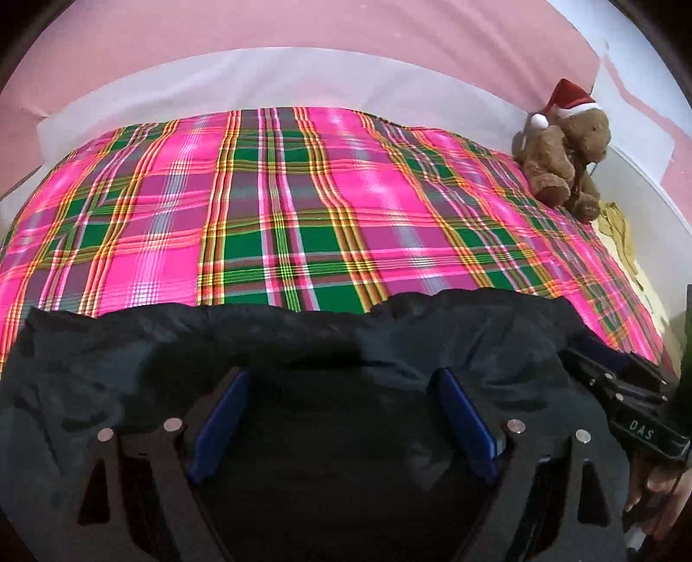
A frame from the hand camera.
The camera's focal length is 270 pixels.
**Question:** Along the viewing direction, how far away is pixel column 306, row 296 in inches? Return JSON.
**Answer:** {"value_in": 8.6}

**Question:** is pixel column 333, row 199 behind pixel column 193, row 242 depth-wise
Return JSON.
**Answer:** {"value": true}

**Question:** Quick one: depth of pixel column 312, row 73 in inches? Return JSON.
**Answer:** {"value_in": 16.4}

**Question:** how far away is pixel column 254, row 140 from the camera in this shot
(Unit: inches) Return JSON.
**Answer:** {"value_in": 14.1}

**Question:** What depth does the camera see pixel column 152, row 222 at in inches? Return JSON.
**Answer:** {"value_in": 9.1}

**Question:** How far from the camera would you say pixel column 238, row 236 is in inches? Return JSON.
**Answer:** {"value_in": 9.6}

